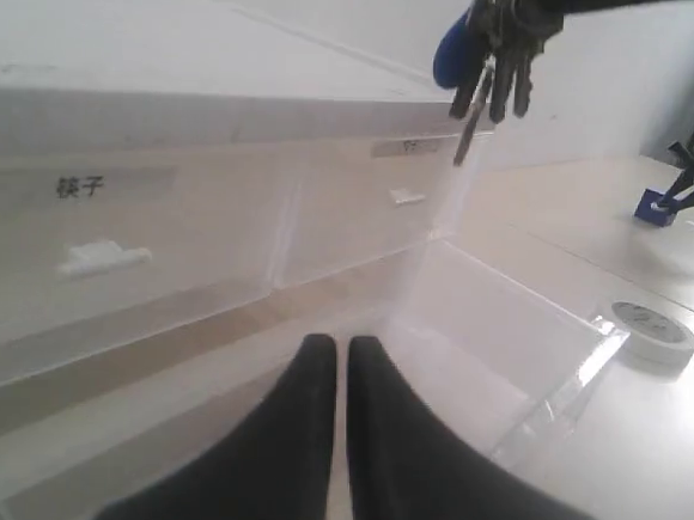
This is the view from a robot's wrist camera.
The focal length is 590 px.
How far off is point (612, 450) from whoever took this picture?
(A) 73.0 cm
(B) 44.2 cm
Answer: B
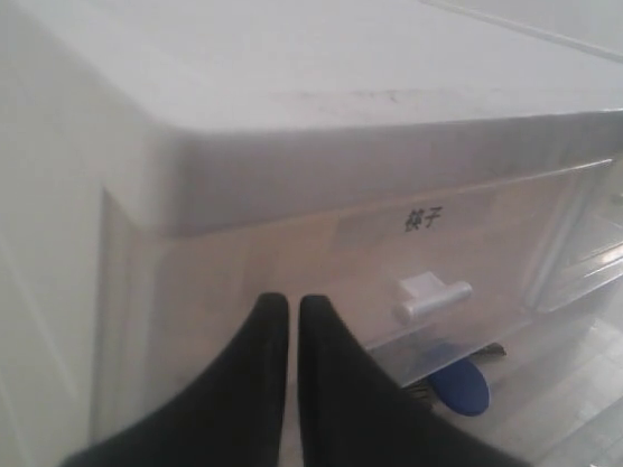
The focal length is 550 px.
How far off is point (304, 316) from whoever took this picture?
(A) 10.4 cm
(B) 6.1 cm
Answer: A
